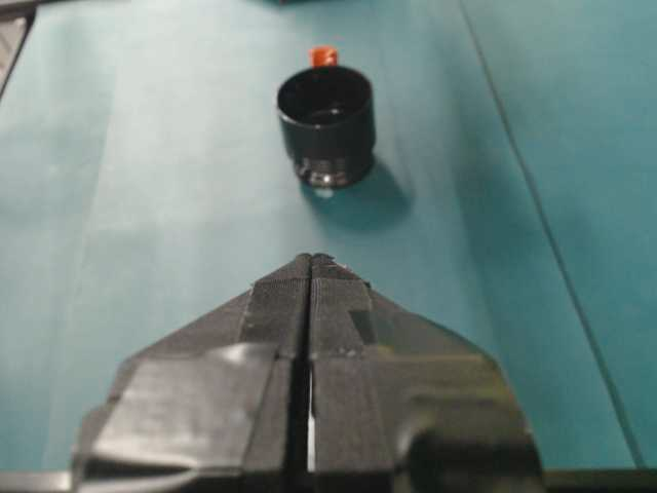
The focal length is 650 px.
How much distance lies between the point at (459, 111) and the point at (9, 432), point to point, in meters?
The distance is about 0.41 m.
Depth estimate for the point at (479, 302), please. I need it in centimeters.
41 cm.
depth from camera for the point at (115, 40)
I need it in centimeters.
The depth is 66 cm.
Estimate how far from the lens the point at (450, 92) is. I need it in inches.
Around 22 in.
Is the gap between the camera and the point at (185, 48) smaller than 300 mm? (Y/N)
N
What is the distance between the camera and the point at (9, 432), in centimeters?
39 cm, roughly.
